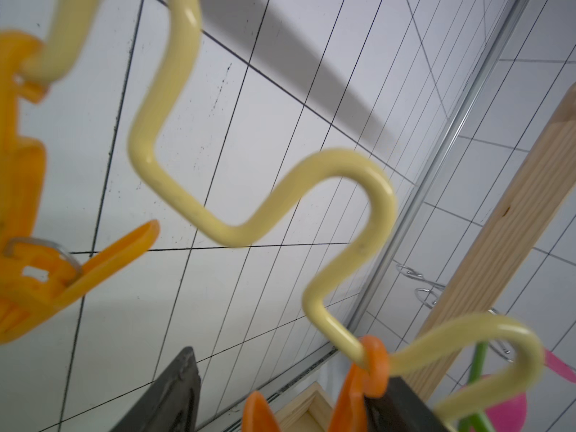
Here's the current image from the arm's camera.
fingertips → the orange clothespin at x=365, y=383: 39 millimetres
